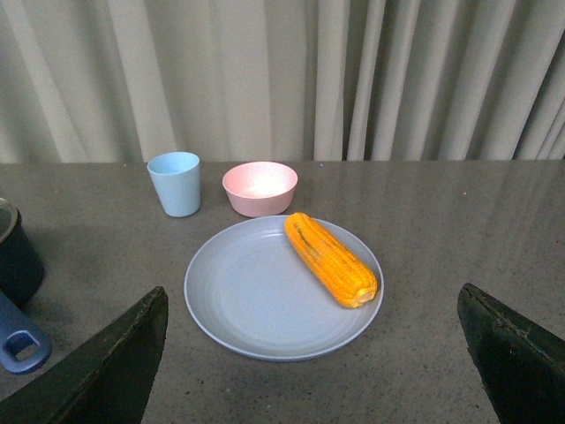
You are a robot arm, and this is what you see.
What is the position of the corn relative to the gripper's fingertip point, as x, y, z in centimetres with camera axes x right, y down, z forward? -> [6.2, 4.4, 27.4]
